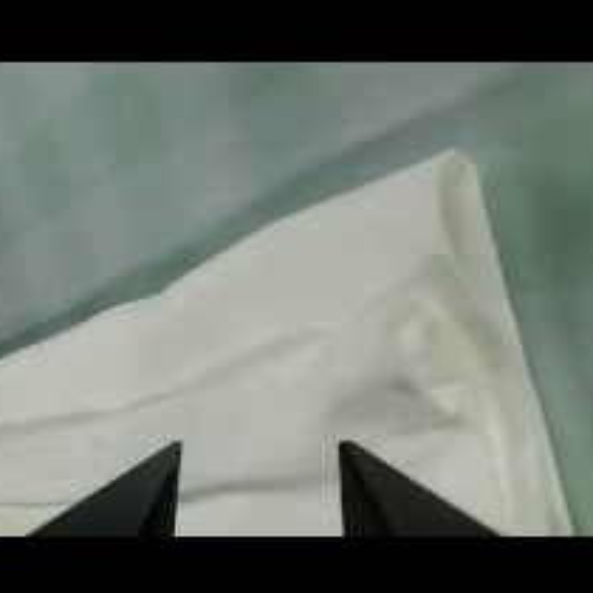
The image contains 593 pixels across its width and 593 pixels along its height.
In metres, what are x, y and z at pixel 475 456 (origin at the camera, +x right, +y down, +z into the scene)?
(0.054, 0.048, 0.197)

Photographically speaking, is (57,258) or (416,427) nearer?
(416,427)

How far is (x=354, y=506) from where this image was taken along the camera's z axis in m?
0.176

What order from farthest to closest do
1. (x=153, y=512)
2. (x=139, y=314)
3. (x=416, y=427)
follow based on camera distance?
(x=139, y=314), (x=416, y=427), (x=153, y=512)

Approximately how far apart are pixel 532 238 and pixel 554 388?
0.041 m

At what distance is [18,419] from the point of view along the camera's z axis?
410mm

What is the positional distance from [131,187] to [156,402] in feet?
0.335

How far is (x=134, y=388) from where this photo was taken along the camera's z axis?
1.040ft

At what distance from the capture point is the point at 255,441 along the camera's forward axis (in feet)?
0.866

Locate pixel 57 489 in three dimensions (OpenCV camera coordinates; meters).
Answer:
(-0.151, 0.122, 0.395)

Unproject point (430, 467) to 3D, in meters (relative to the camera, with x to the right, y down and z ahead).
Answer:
(0.043, 0.055, 0.209)

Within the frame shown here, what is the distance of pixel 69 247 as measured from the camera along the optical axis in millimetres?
324

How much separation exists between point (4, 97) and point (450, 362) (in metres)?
0.264

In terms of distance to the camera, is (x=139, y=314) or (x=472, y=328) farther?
(x=139, y=314)

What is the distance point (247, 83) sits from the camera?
221mm

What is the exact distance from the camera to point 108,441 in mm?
350

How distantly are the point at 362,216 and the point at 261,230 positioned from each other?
4.6 centimetres

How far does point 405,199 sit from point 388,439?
0.081 metres

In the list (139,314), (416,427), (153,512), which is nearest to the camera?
(153,512)

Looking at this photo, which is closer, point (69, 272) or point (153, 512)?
point (153, 512)

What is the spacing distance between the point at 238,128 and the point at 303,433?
0.373 feet

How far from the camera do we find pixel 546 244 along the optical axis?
16.9 cm

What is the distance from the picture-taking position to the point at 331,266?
216mm
